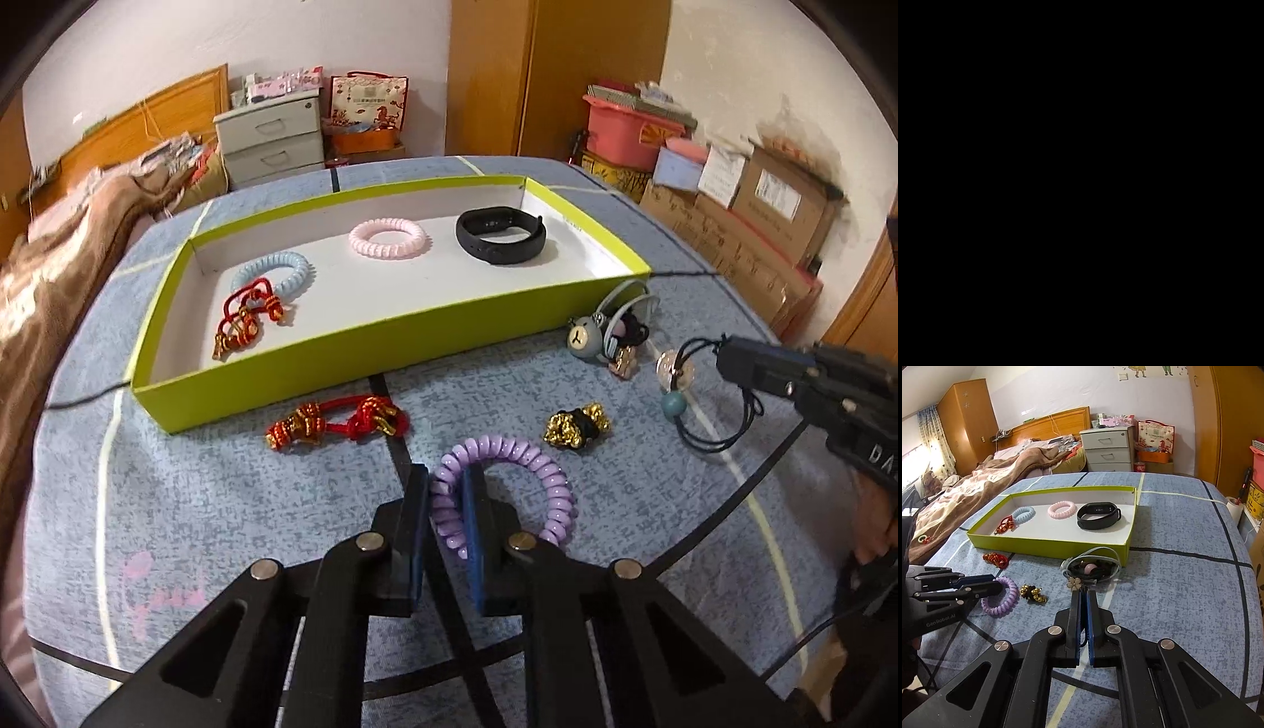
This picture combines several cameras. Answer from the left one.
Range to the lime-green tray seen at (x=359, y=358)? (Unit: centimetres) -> 14.0 cm.
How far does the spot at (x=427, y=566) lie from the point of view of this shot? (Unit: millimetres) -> 104 mm.
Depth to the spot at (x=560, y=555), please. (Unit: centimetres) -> 7.2 cm.
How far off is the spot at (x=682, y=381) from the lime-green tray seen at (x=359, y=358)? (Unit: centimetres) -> 14.5 cm.
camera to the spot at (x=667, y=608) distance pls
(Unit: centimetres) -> 5.0 cm.
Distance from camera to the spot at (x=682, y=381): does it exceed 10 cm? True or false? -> True.
